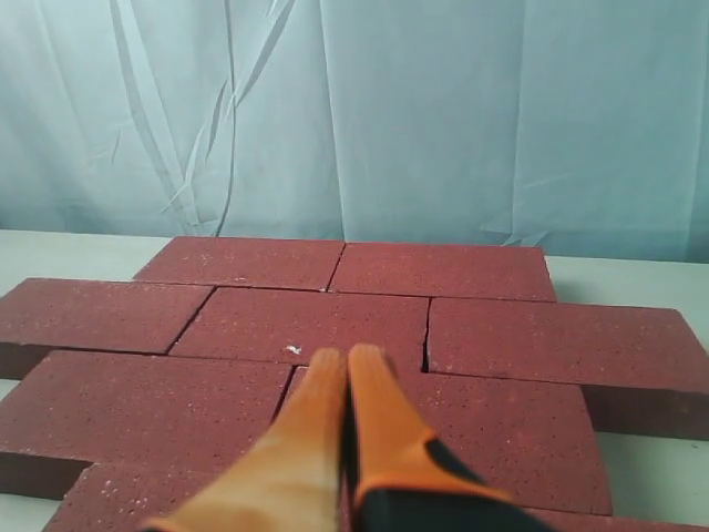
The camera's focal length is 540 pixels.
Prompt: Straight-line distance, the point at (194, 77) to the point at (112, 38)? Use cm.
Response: 12.7

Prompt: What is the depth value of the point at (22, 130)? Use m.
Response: 0.882

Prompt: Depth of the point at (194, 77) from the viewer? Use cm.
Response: 77.6

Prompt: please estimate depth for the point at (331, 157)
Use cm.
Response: 78.6

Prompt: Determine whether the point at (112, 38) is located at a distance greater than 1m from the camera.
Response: No.

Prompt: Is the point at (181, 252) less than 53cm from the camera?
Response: No.

